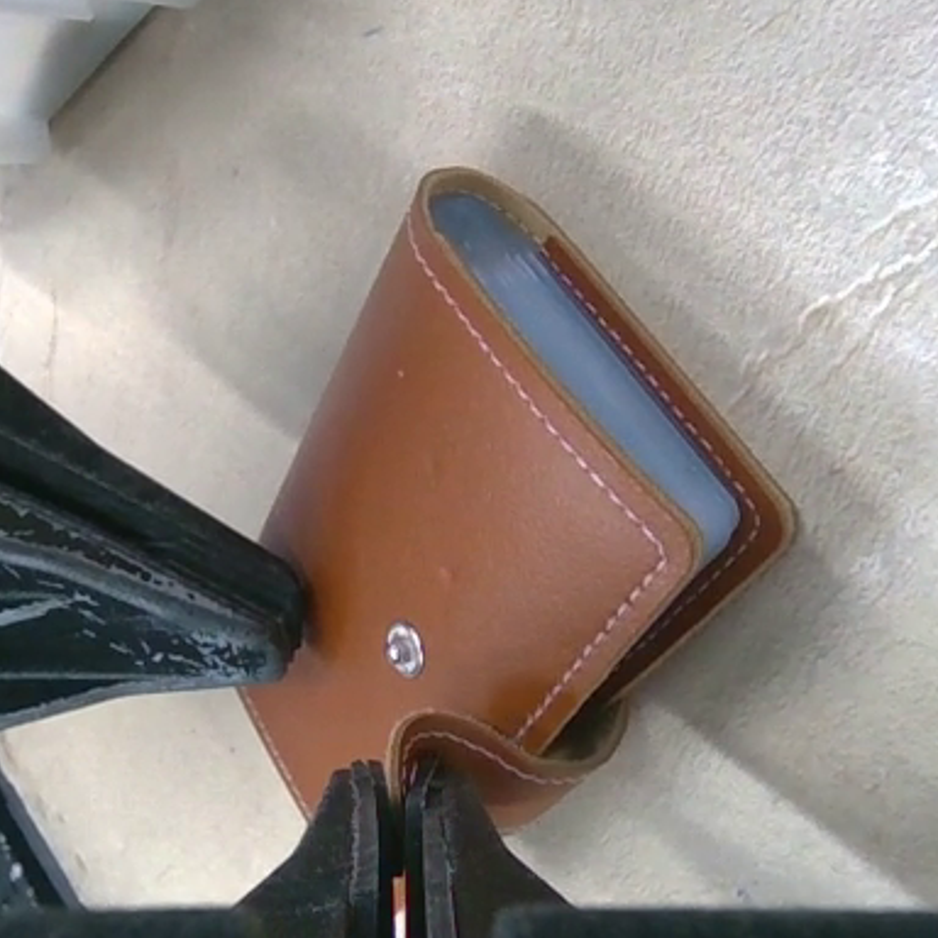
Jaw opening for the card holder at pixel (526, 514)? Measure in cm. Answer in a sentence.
In reality, the card holder at pixel (526, 514) is 7 centimetres wide.
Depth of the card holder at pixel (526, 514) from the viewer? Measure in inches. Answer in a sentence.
In this image, the depth of the card holder at pixel (526, 514) is roughly 5 inches.
